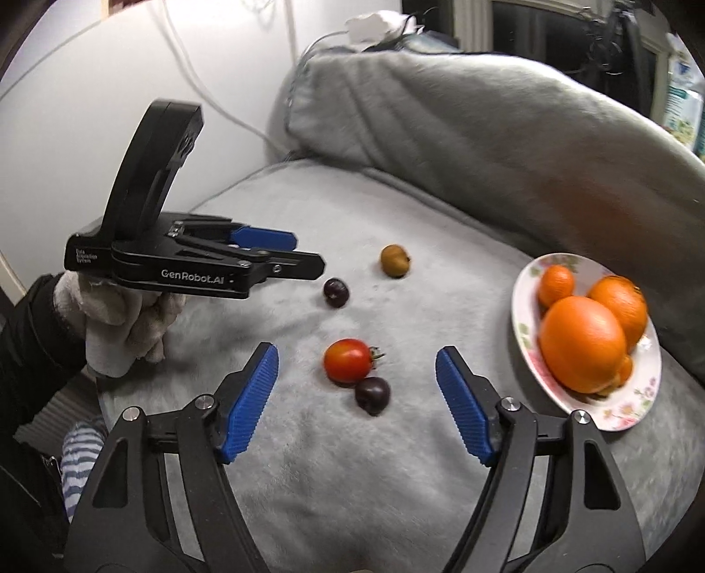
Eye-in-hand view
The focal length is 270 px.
Query: Going by the picture alone, is the tan fruit seen at (395, 260) up or down from the red tomato seen at (347, 360)? One word.
Result: up
Query: Is the red tomato seen at (347, 360) slimmer than 0.64 in?
Result: no
Query: if the fingers only open to 2 in, is the tan fruit seen at (395, 260) narrow enough for them?
Result: yes
